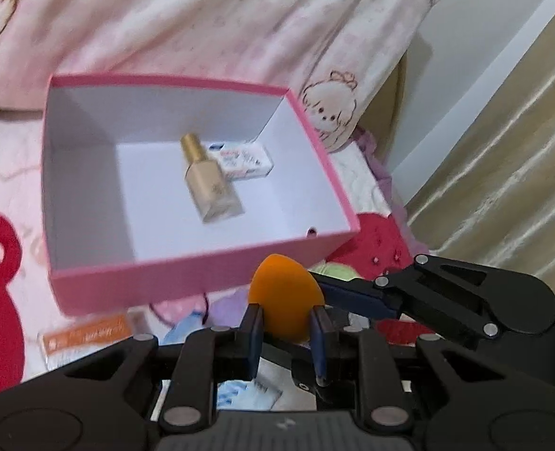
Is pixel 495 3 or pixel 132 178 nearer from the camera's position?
pixel 132 178

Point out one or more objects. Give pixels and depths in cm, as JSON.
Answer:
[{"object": "pink box", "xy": [204, 278], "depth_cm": 30.3}, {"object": "orange sponge", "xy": [286, 302], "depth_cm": 15.4}]

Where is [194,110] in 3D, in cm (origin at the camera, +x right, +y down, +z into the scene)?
(-9.6, -13.4, 38.7)

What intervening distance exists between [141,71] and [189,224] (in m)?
0.187

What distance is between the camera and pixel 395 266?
1.589 feet

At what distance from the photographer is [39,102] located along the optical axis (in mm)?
321

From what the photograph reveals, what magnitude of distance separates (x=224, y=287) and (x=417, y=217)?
582 mm

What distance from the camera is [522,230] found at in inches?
24.88

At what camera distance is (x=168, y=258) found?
237 millimetres

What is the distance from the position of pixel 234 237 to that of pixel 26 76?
0.304m

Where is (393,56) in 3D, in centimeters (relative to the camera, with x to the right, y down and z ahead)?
(17.1, -25.1, 46.4)

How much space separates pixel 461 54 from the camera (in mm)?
732

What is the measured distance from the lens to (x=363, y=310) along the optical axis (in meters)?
0.173

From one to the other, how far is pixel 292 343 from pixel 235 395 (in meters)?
0.177

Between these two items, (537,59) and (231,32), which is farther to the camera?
(537,59)

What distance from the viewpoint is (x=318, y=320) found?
12.3 centimetres

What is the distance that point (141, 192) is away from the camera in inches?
14.71

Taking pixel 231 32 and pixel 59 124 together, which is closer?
pixel 59 124
